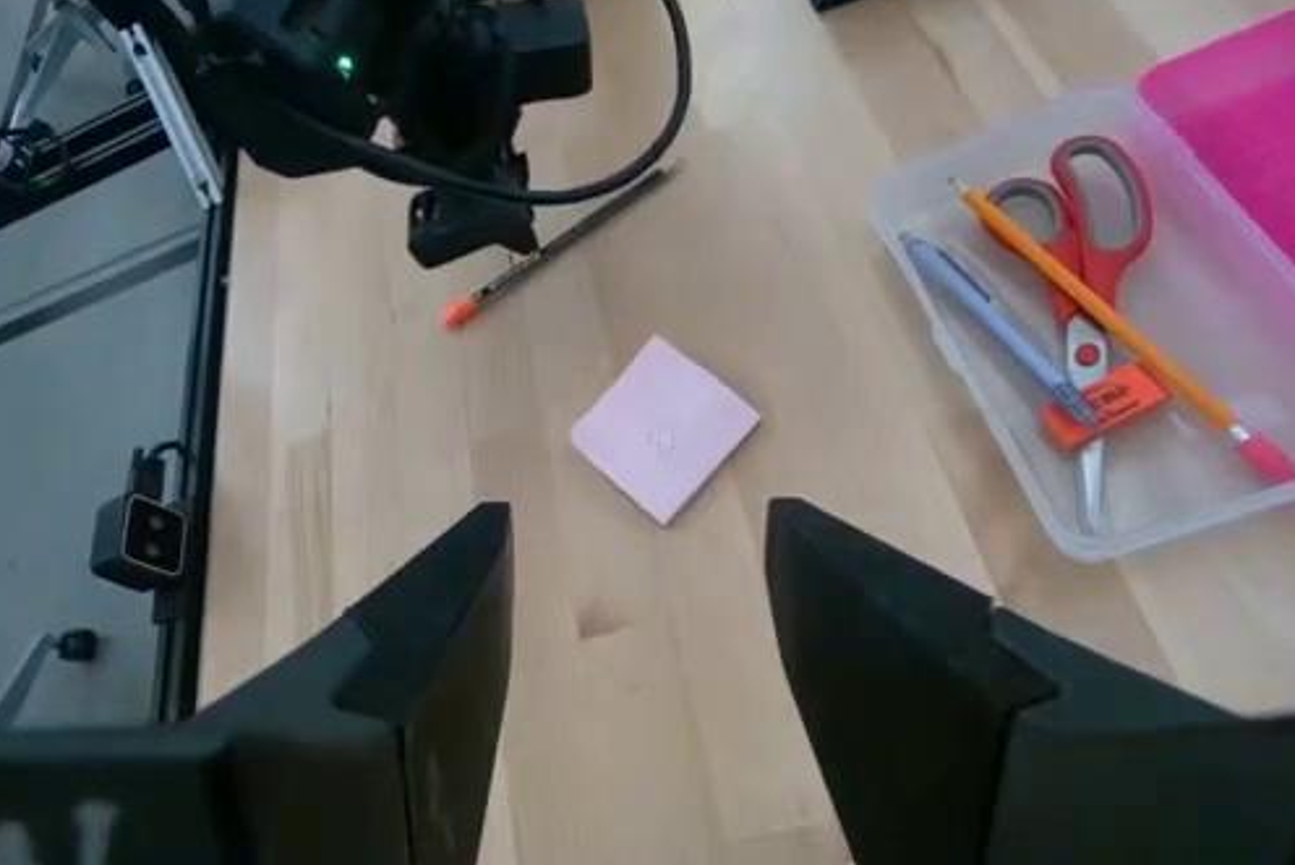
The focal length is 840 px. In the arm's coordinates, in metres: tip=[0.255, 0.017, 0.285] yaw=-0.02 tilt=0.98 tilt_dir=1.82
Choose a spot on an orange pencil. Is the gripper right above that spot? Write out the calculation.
Orange pencil: pixel (1264, 458)
Spot straight below the gripper: (859, 799)
Error right in the picture ≈ 0.179 m
Error up in the picture ≈ 0.115 m
Picture right, in the arm's axes = (cos(yaw), sin(yaw)) = (cos(-0.02), sin(-0.02)) = (1.000, -0.020)
Picture up, in the arm's axes = (-sin(yaw), cos(yaw)) = (0.020, 1.000)
Move = error right × picture right + error up × picture up = 0.179 × (1.000, -0.020) + 0.115 × (0.020, 1.000) = (0.181, 0.111) m
Goal = tip + move = (0.255, 0.017) + (0.181, 0.111) = (0.436, 0.128) m
Length of the move = √(0.181² + 0.111²) = 0.212 m
Lined up (within 0.02 m)? 0.212 ≥ 0.02, so no
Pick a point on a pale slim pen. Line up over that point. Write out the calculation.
Pale slim pen: pixel (941, 267)
Spot straight below the gripper: (859, 799)
Error right in the picture ≈ 0.084 m
Error up in the picture ≈ 0.240 m
Picture right, in the arm's axes = (cos(yaw), sin(yaw)) = (cos(-0.02), sin(-0.02)) = (1.000, -0.020)
Picture up, in the arm's axes = (-sin(yaw), cos(yaw)) = (0.020, 1.000)
Move = error right × picture right + error up × picture up = 0.084 × (1.000, -0.020) + 0.240 × (0.020, 1.000) = (0.089, 0.238) m
Goal = tip + move = (0.255, 0.017) + (0.089, 0.238) = (0.344, 0.255) m
Length of the move = √(0.089² + 0.238²) = 0.254 m
Lined up before the move (within 0.02 m)? 0.254 ≥ 0.02, so no
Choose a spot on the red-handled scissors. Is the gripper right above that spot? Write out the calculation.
Red-handled scissors: pixel (1090, 226)
Spot straight below the gripper: (859, 799)
Error right in the picture ≈ 0.155 m
Error up in the picture ≈ 0.246 m
Picture right, in the arm's axes = (cos(yaw), sin(yaw)) = (cos(-0.02), sin(-0.02)) = (1.000, -0.020)
Picture up, in the arm's axes = (-sin(yaw), cos(yaw)) = (0.020, 1.000)
Move = error right × picture right + error up × picture up = 0.155 × (1.000, -0.020) + 0.246 × (0.020, 1.000) = (0.160, 0.243) m
Goal = tip + move = (0.255, 0.017) + (0.160, 0.243) = (0.415, 0.260) m
Length of the move = √(0.160² + 0.243²) = 0.291 m
Lined up (within 0.02 m)? 0.291 ≥ 0.02, so no
